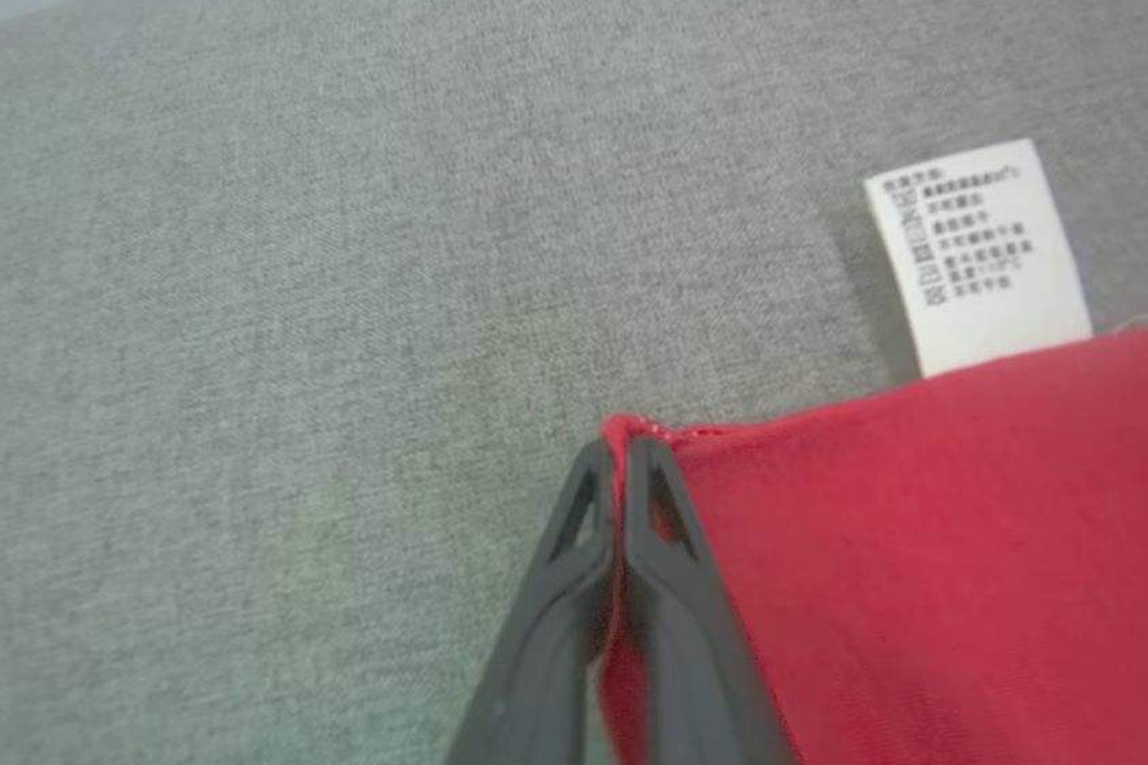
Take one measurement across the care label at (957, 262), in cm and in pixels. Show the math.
Actual size ≈ 2.9 cm
Edge pixels: (896, 280), (1064, 232)
Size in the image = √((1064 - 896)² + (280 - 232)²) = 175 px
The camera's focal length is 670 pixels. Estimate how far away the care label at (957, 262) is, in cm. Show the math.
Distance = focal length · actual size / size in the image = 670 · 2.9 / 175 = 11.1 cm
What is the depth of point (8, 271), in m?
0.131
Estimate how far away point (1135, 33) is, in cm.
12.3
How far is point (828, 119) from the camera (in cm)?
12.1
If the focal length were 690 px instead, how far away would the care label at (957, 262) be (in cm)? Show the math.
Distance = focal length · actual size / size in the image = 690 · 2.9 / 175 = 11.4 cm
